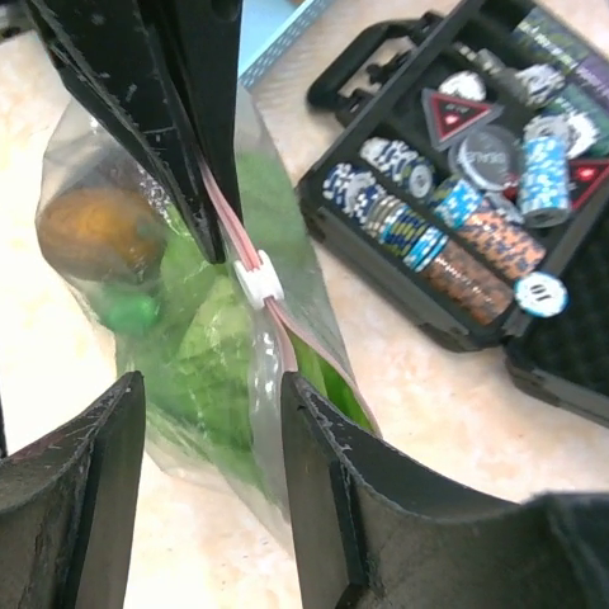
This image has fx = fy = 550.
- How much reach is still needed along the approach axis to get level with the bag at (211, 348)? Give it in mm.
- 21 mm or so.
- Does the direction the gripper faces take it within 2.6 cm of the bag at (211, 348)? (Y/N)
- Y
